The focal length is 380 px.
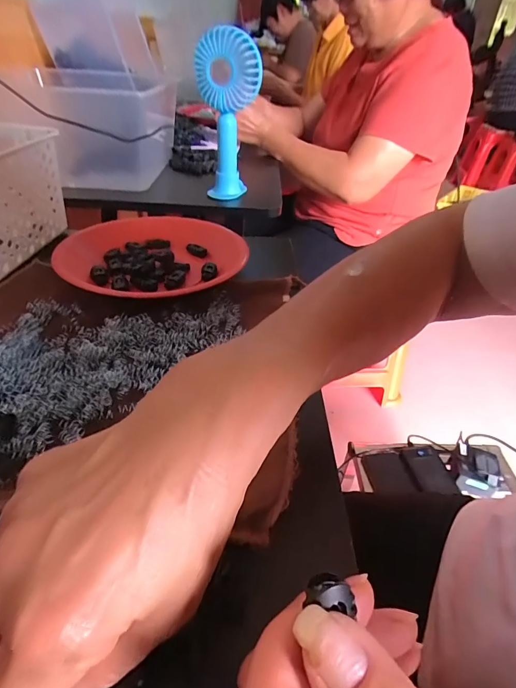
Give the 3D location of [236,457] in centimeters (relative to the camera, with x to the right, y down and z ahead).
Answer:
(-0.8, 4.3, 14.4)

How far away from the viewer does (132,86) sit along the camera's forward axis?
77.0cm

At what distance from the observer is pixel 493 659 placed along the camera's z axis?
0.236 metres

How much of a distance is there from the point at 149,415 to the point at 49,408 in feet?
0.460

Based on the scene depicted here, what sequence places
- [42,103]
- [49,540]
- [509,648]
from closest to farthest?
[49,540] < [509,648] < [42,103]

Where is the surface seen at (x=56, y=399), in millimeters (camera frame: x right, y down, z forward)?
(-137, 38, 258)

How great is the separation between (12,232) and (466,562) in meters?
0.521

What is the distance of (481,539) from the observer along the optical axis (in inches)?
12.41

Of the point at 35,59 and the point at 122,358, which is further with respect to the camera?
the point at 35,59

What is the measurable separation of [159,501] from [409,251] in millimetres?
219

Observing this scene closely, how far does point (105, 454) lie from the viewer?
5.56 inches

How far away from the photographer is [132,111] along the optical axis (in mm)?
588

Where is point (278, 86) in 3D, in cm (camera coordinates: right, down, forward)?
(8.4, -105.9, 156.6)

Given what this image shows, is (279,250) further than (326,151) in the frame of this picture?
Yes

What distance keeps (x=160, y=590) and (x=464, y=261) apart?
0.265 meters

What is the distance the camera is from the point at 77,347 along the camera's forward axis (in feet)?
0.990

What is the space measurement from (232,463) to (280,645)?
0.184 ft

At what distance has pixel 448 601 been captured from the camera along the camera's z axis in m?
0.294

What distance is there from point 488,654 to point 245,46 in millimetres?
688

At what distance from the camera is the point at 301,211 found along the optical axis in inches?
39.35

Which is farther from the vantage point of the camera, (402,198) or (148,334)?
(402,198)

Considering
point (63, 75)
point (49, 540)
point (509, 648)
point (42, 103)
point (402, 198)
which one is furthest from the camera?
point (402, 198)

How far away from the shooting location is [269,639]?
11.4 cm
